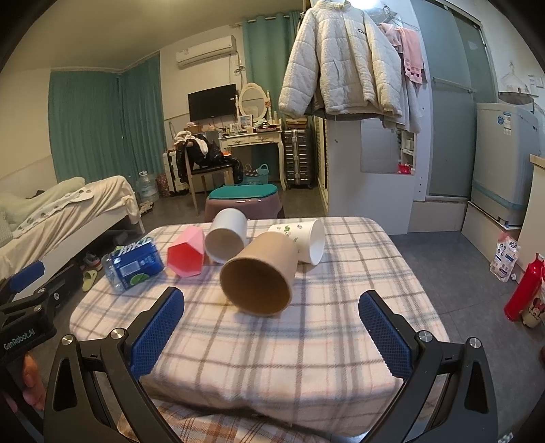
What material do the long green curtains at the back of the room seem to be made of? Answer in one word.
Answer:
Fabric
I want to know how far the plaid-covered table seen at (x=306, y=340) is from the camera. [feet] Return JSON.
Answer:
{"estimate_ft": 0.7}
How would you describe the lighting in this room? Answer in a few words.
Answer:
Bright and fairly even
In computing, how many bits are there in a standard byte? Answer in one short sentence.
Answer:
A standard byte has eight bits.
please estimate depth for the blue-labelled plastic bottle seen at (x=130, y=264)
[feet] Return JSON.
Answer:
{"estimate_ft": 1.0}
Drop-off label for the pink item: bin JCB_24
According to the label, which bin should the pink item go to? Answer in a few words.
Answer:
Bin JCB_24
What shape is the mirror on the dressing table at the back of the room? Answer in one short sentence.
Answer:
The mirror is round.
